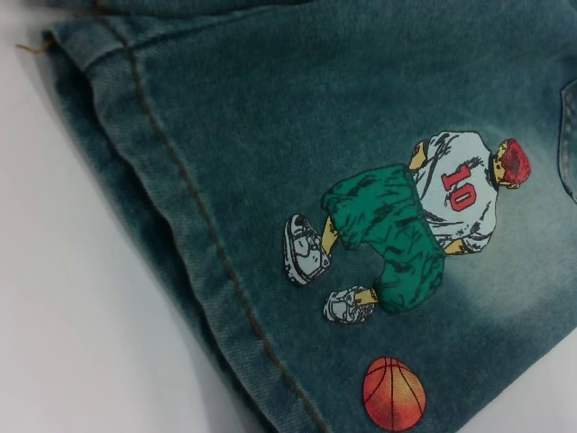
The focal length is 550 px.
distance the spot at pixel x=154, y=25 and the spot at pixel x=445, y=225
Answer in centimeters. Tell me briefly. ~15 cm
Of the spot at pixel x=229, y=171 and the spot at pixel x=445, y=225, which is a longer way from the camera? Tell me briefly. That's the spot at pixel x=445, y=225.
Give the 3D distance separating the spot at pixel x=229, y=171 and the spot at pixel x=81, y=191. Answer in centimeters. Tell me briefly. I'd say 5 cm.
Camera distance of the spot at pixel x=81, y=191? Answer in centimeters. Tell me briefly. It's roughly 16 cm from the lens.
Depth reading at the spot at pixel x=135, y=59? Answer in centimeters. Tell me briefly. 16 cm.
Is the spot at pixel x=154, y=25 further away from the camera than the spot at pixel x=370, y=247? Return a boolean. false
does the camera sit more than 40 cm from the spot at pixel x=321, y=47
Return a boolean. false
